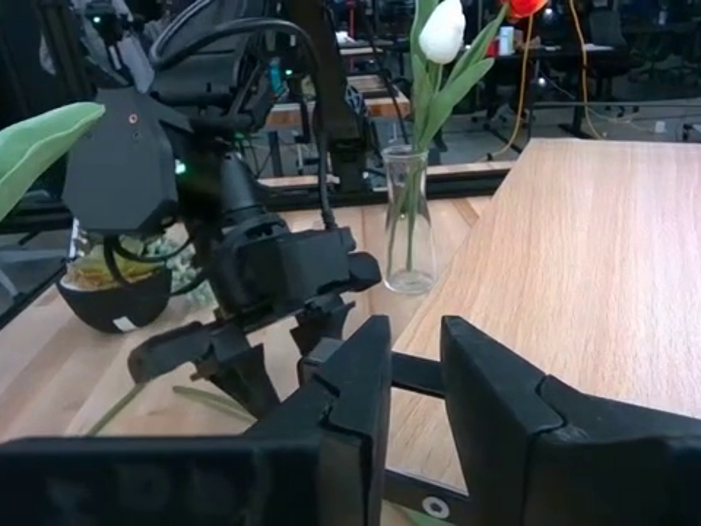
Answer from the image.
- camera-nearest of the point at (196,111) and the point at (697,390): the point at (697,390)
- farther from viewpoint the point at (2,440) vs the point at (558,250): the point at (2,440)
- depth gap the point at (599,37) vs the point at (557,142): 353.2 cm
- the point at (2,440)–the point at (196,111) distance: 28.3 cm
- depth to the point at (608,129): 411.7 cm
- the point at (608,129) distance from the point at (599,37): 78.7 cm
